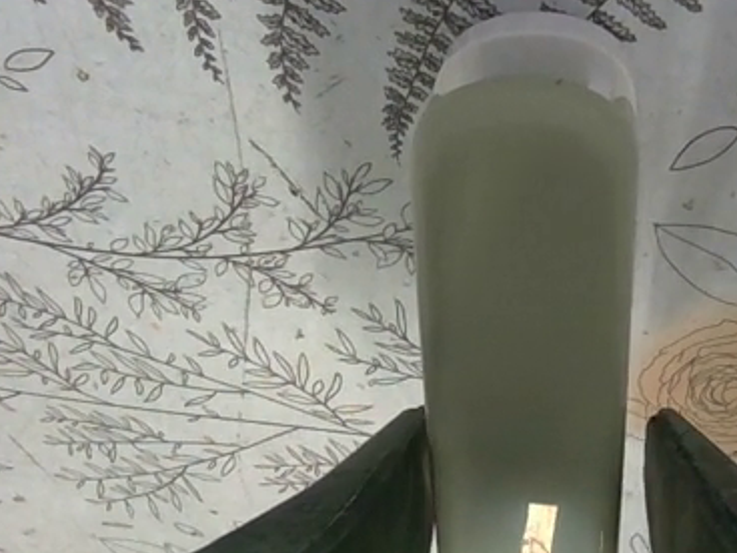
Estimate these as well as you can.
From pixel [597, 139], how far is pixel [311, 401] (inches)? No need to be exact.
4in
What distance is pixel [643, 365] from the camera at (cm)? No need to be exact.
16cm
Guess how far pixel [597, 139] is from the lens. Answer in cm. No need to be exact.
10cm
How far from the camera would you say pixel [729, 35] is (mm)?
121mm
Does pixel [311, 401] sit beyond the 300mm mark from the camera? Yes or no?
no
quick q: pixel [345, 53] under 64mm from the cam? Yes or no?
no
